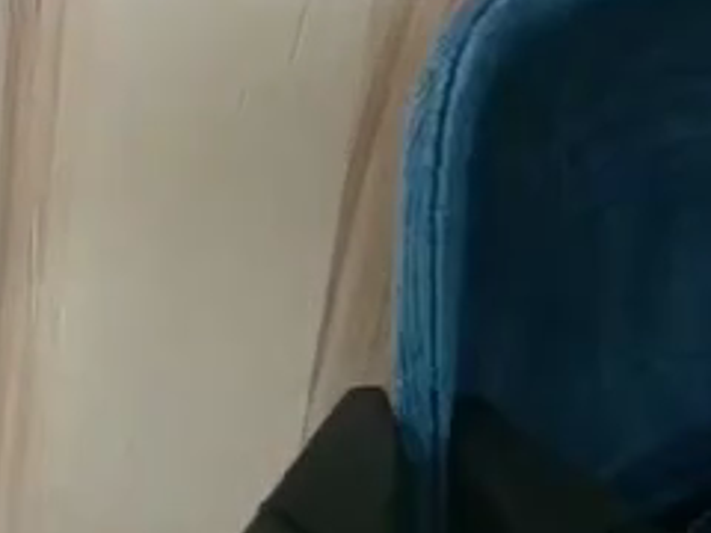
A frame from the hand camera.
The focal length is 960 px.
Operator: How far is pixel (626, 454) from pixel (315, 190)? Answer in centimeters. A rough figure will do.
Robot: 7 centimeters.
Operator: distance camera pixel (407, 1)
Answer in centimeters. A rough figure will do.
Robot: 17 centimeters.
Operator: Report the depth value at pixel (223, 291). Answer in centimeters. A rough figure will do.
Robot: 18 centimeters.
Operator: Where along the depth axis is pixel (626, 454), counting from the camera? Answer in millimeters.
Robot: 169 millimeters.
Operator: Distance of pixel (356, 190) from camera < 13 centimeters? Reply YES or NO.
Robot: NO.
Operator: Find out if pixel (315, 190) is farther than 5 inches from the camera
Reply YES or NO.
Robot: YES.
